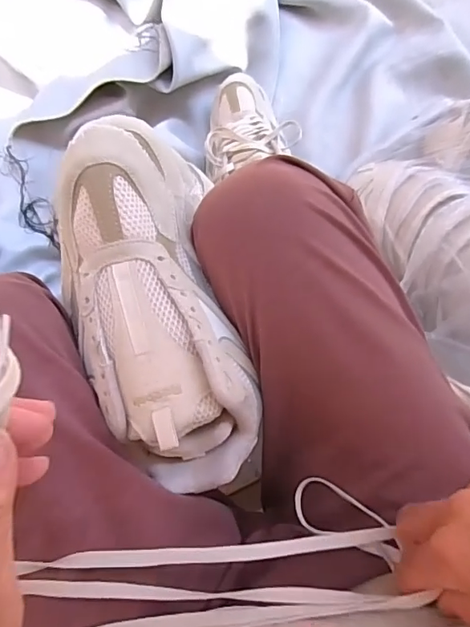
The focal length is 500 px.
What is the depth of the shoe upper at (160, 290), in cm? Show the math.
Edge pixels: (107, 116), (195, 492)
True size ~ 25.9 cm
Size in pixels = sqrt((195 - 107)**2 + (492 - 116)**2) = 386 px
Depth = focal length * true size / size in pixels = 500 * 25.9 / 386 = 33.5 cm
